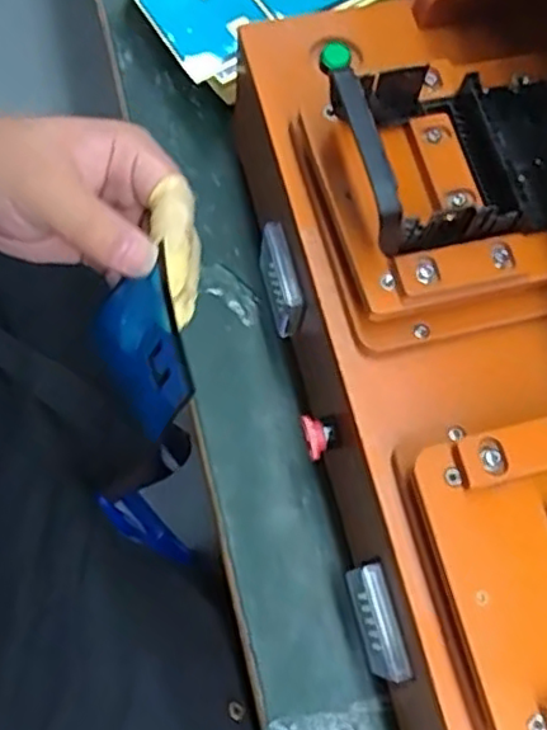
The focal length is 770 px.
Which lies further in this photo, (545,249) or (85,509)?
(85,509)

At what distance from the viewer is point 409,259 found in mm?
333

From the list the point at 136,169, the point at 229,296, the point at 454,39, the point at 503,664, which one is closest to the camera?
the point at 503,664

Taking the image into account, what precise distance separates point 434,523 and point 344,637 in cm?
15.9

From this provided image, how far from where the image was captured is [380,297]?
0.339m

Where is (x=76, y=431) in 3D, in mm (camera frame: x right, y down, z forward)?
(-139, 46, 545)

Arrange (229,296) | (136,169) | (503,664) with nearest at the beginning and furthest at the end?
(503,664) < (136,169) < (229,296)

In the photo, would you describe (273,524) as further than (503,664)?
Yes

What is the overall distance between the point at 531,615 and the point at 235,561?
7.46 inches

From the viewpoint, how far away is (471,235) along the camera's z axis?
0.332 metres

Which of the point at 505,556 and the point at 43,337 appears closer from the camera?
the point at 505,556

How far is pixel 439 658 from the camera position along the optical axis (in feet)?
1.064

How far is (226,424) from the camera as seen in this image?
47.4 centimetres

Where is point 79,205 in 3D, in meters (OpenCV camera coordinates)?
(-0.080, -0.066, 0.312)

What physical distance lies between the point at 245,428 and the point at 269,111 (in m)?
0.189

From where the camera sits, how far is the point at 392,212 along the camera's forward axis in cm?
30.3

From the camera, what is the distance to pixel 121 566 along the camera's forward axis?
52.1 centimetres

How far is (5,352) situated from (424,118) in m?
0.308

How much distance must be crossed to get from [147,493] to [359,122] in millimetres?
839

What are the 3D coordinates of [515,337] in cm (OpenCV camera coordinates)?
(11.7, -1.4, 37.3)

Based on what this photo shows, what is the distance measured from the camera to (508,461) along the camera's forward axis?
1.020ft

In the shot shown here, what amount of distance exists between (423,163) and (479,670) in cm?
21.6

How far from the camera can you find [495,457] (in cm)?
31.2
